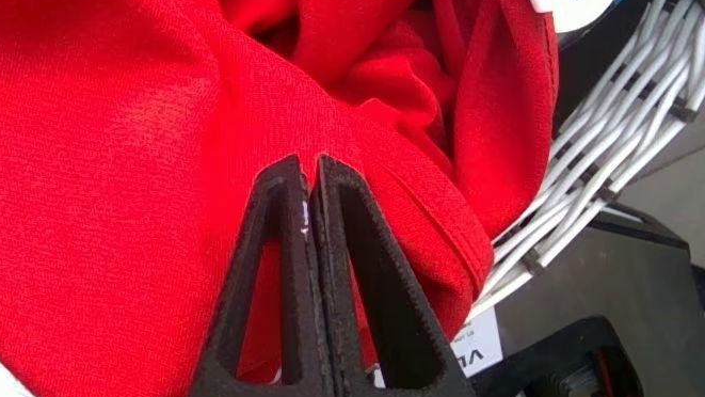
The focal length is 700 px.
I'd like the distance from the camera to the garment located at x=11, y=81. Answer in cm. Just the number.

11.6

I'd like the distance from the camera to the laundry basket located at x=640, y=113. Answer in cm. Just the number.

30.6

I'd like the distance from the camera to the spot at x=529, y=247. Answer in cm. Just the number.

31.7

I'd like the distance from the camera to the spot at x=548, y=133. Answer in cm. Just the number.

18.0

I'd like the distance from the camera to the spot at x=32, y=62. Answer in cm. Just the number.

11.7

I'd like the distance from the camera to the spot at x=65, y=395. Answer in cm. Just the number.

11.3

